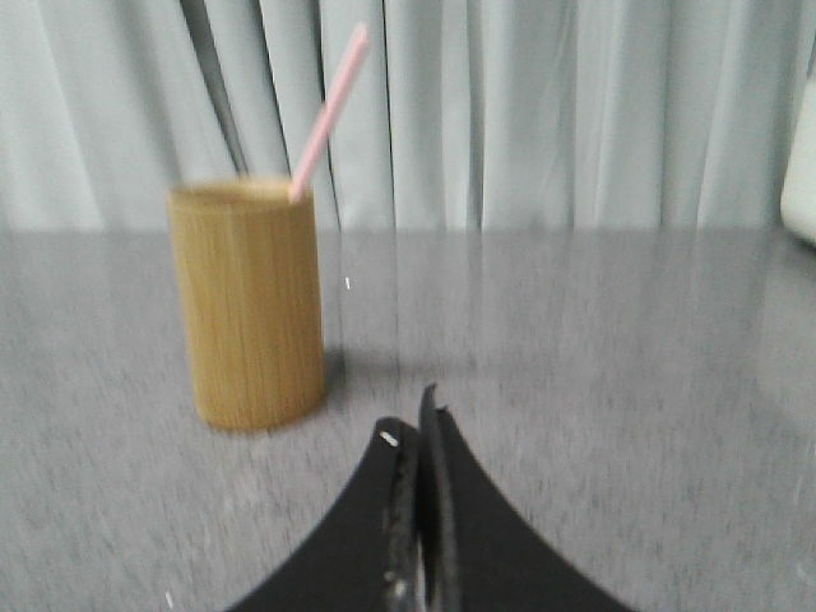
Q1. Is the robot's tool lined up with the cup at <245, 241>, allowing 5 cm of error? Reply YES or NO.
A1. NO

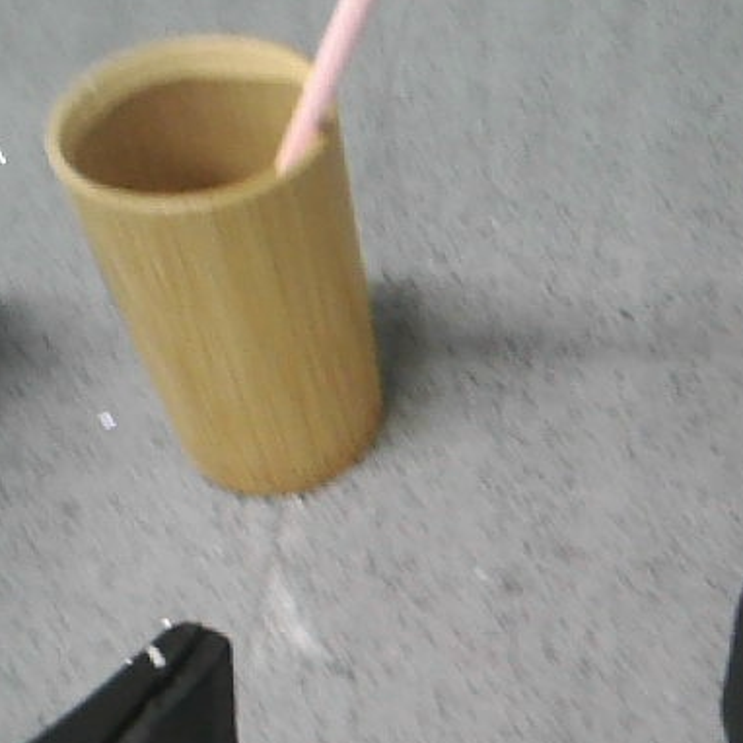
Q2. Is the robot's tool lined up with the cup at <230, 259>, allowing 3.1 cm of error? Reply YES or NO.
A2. NO

